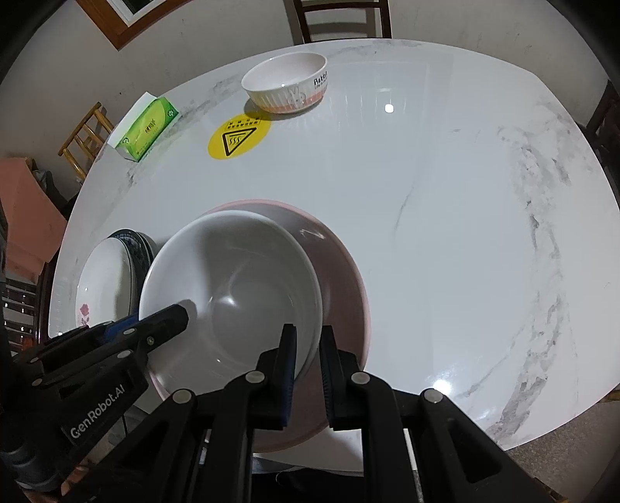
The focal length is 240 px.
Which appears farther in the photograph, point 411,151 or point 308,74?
point 308,74

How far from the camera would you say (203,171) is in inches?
10.89

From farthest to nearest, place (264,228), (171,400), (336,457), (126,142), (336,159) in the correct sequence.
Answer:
(126,142) → (336,159) → (336,457) → (264,228) → (171,400)

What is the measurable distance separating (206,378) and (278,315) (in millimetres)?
69

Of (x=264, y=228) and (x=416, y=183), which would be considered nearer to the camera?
(x=264, y=228)

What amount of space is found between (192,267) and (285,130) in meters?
0.21

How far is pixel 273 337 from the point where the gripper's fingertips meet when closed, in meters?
0.05

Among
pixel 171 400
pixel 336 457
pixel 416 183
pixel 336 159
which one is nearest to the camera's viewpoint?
pixel 171 400

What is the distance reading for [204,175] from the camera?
0.900 ft

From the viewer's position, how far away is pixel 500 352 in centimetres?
14.5

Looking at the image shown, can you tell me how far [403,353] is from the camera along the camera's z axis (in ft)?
0.55

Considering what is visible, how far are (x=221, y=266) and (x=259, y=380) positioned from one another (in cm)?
10.6

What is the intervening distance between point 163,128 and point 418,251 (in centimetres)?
49.4

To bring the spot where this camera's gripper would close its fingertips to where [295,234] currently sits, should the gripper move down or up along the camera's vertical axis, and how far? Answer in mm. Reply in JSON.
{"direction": "up", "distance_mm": 55}

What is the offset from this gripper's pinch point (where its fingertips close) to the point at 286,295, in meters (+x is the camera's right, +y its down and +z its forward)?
(-0.015, -0.017, 0.037)

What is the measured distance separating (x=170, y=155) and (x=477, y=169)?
17.22 inches

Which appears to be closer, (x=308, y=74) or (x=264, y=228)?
(x=264, y=228)

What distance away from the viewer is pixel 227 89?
34.3 cm

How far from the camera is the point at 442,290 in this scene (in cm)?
17.4

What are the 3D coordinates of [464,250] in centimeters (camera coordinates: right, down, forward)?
(14.1, -1.5, 17.7)

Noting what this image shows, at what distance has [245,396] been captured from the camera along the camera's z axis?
65mm

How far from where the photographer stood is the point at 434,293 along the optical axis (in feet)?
0.57

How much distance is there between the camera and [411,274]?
18.4cm

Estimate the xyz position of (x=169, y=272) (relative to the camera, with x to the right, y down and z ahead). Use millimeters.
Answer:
(-90, 3, 138)

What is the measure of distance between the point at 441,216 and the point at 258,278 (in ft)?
0.56

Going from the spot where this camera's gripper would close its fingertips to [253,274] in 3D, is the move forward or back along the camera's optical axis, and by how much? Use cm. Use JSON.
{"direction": "forward", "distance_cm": 3.9}

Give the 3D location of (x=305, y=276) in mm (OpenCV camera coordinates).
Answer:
(0, 5, 118)
